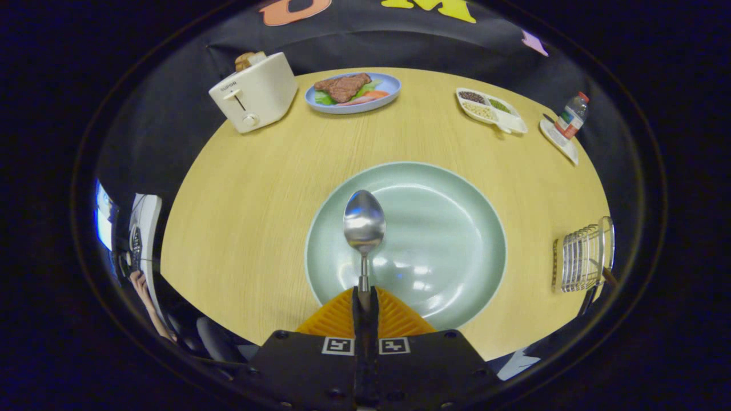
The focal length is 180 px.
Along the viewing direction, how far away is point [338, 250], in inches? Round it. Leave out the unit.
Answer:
7
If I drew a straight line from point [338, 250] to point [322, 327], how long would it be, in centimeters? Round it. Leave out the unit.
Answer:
11
